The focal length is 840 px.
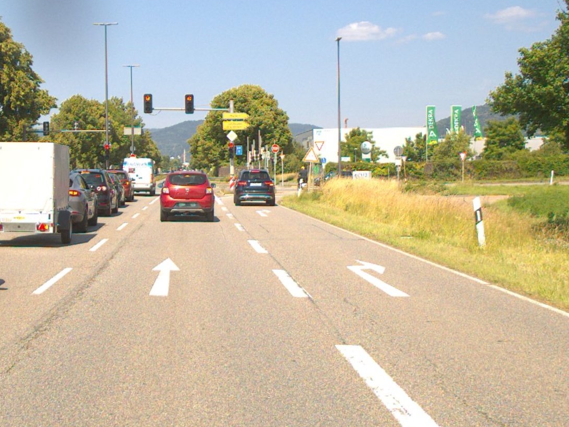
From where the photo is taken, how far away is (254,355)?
7172 millimetres

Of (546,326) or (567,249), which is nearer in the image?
(546,326)

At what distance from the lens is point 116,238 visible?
1928 cm

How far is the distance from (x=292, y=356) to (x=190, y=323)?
162cm

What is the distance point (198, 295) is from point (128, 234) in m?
10.6

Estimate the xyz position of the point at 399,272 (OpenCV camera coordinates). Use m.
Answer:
(1.80, 0.87, 13.57)

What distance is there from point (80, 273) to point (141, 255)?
2743mm

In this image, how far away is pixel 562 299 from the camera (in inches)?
418

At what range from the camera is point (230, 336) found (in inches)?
315

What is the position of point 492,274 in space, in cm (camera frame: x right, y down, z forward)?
(306, 86, 1286)

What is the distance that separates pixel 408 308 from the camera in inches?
389

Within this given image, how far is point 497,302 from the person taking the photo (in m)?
10.4

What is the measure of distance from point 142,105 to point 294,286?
53.5 m

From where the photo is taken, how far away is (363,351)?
24.2 feet

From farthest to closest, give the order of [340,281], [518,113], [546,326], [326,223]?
[518,113], [326,223], [340,281], [546,326]

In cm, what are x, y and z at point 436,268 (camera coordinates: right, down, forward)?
(245, 85, 1397)

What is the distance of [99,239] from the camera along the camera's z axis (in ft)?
62.7

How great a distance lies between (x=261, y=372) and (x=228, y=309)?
3.10 m

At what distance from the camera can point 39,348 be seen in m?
7.29

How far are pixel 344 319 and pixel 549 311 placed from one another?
8.13 feet

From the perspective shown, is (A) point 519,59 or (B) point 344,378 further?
(A) point 519,59

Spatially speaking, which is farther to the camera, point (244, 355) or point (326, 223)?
point (326, 223)

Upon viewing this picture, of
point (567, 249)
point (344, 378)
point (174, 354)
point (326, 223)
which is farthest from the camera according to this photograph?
point (326, 223)
